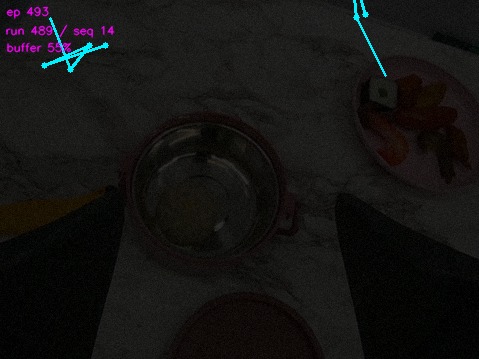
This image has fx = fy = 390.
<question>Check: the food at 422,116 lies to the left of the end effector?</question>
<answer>Nope.</answer>
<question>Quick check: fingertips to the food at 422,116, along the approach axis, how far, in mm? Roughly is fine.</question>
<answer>~269 millimetres.</answer>
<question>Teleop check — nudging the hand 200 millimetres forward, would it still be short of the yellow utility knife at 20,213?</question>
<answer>Nope.</answer>
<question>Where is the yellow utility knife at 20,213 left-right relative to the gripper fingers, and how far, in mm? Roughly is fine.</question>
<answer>Left by 196 millimetres.</answer>
